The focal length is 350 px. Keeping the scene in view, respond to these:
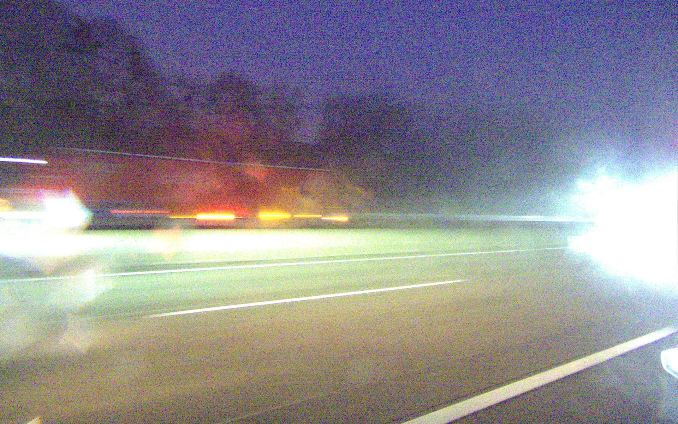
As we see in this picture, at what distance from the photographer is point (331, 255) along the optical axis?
11363 mm

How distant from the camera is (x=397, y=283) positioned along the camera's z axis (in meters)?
7.29

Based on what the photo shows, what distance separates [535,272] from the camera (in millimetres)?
8917

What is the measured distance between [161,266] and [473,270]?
8.05m

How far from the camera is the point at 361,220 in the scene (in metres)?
14.8

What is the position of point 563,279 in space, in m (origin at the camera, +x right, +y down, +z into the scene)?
(5.26, 1.47, 8.22)

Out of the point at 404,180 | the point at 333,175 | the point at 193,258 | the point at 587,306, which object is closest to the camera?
the point at 587,306

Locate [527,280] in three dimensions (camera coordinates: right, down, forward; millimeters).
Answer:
(4231, 1452, 7939)

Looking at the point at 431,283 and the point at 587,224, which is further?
the point at 587,224

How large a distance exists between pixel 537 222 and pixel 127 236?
2198cm

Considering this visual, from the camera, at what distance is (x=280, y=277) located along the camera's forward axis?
777cm

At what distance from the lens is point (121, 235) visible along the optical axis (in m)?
9.28

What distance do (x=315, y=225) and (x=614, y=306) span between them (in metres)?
8.43

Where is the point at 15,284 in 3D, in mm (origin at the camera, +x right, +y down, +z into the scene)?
(-7532, 1543, 8028)

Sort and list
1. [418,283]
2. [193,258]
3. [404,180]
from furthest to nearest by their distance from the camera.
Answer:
[404,180], [193,258], [418,283]

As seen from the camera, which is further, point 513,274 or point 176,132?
point 176,132

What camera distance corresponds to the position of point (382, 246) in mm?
13415

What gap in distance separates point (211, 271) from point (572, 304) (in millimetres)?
7375

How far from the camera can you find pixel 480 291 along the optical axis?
6849 mm

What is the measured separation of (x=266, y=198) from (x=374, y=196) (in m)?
27.5

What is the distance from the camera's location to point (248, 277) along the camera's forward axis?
776cm

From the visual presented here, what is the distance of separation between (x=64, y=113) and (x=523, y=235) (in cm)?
5163

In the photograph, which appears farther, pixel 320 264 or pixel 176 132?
pixel 176 132
